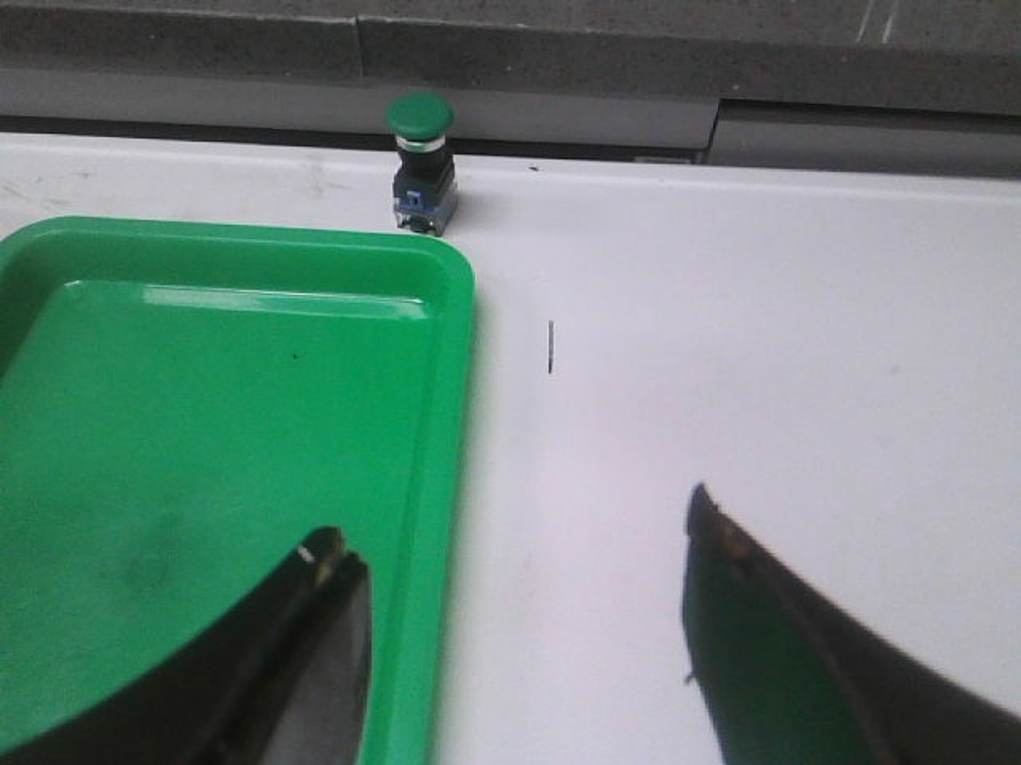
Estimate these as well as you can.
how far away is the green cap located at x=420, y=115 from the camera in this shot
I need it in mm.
438
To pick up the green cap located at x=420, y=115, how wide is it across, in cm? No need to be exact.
4
